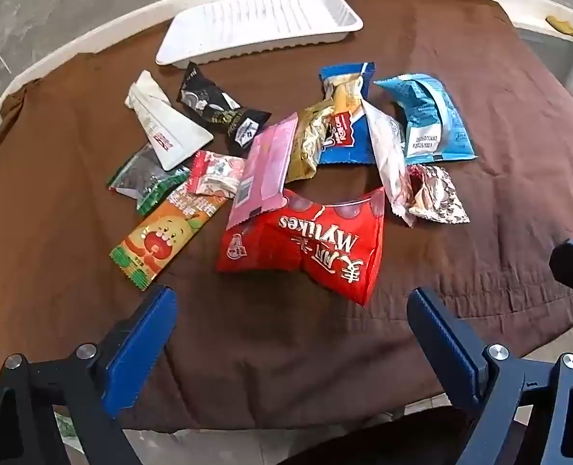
Query: What's the distance from my viewpoint to the point at <293, 128>?
(A) 9.9 inches
(B) 21.0 inches
Result: A
Query: What's the z-distance of the point at <287, 76> from the camera?
(A) 19.4 inches
(B) 11.7 inches
Result: B
Query: Can you measure the point at <236, 361> to the point at <293, 128>?
(A) 17.1 inches
(B) 37.3 inches
(C) 7.9 inches
Result: C
Query: Is the point at <452, 370> in front of the point at <413, 230>, as seen from the camera?
(A) No
(B) Yes
Result: B
Query: Estimate the real-world distance between the point at <45, 217> and the point at <452, 370>.
(A) 9.9 inches
(B) 6.6 inches
(C) 14.9 inches
Result: C
